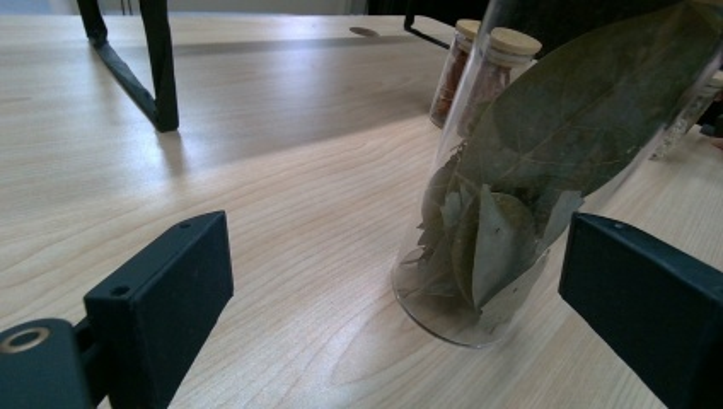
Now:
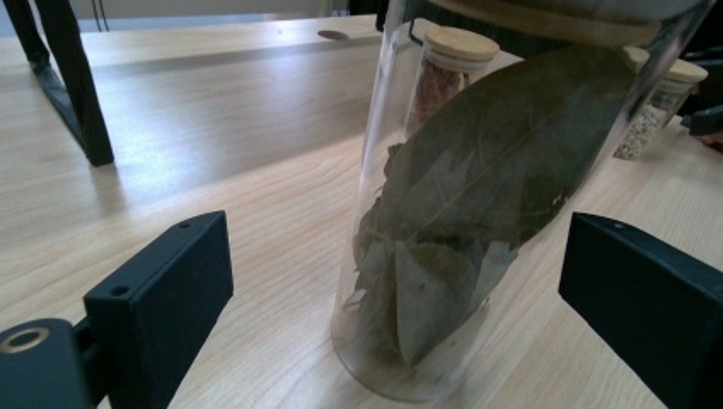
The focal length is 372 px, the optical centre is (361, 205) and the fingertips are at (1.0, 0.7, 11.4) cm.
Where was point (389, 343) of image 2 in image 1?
[458, 286]
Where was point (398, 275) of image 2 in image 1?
[481, 215]
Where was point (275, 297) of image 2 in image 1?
[338, 253]
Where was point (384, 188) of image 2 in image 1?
[464, 144]
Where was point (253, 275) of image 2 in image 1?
[316, 233]
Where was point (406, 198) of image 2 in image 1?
[486, 152]
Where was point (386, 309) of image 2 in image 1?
[463, 250]
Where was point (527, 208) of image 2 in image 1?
[601, 159]
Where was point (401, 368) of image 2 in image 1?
[460, 317]
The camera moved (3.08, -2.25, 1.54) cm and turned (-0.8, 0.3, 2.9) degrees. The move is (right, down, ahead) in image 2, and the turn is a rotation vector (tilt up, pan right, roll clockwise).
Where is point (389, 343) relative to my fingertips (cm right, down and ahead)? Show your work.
Same point in image 1: (458, 286)
Lens distortion: small
Corrected for the turn = (458, 286) rotated by (0.8, -0.3, -2.9) degrees = (459, 276)
Parallax in x = 459 - 389 = 70 px
Pixels from centre = 459 - 361 = 98 px
Depth = (focal length * move right - pixels from centre * move ahead) / parallax = (372 * 3.08 - 98 * 1.54) / 70 = (1145.76 - 150.92) / 70 = 994.84 / 70 = 14.2 cm
Right of the camera = (x - centre x) * depth / focal length = (389 - 361) * 14.2 / 372 = 1.1 cm
Down from the camera = (y - centre y) * depth / focal length = (343 - 205) * 14.2 / 372 = 5.3 cm
Offset = (right, down, depth) - fingertips = (1.1, 5.3, 14.2) - (1.0, 0.7, 11.4) = (0.1, 4.6, 2.8) cm
Would the fingertips close on that exact spot? no
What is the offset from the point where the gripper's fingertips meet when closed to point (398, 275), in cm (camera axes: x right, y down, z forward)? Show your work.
Same point in image 1: (481, 215)
Lens distortion: small
Corrected for the turn = (481, 215) rotated by (0.8, -0.3, -2.9) degrees = (479, 204)
Parallax in x = 479 - 398 = 81 px
Pixels from centre = 479 - 361 = 118 px
Depth = (focal length * move right - pixels from centre * move ahead) / parallax = (372 * 3.08 - 118 * 1.54) / 81 = (1145.76 - 181.72) / 81 = 964.04 / 81 = 11.9 cm
Right of the camera = (x - centre x) * depth / focal length = (398 - 361) * 11.9 / 372 = 1.2 cm
Down from the camera = (y - centre y) * depth / focal length = (275 - 205) * 11.9 / 372 = 2.2 cm
Offset = (right, down, depth) - fingertips = (1.2, 2.2, 11.9) - (1.0, 0.7, 11.4) = (0.2, 1.5, 0.5) cm
Would the fingertips close on that exact spot? maybe
